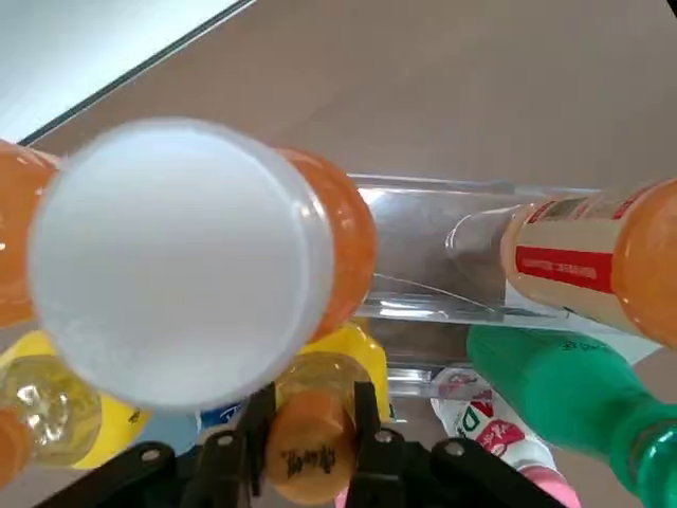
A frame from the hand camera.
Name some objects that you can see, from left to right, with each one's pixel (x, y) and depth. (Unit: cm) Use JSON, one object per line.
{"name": "orange juice bottle", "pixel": [24, 173], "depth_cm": 12.7}
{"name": "orange bottle white cap", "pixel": [175, 264], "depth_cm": 4.9}
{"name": "orange bottle white cap", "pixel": [310, 457], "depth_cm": 12.2}
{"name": "orange juice bottle", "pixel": [352, 224], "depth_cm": 11.3}
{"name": "clear plastic shelf divider", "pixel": [421, 298], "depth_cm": 24.2}
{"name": "green plastic bottle", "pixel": [572, 389], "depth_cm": 20.5}
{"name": "orange juice bottle", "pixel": [608, 257], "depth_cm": 14.7}

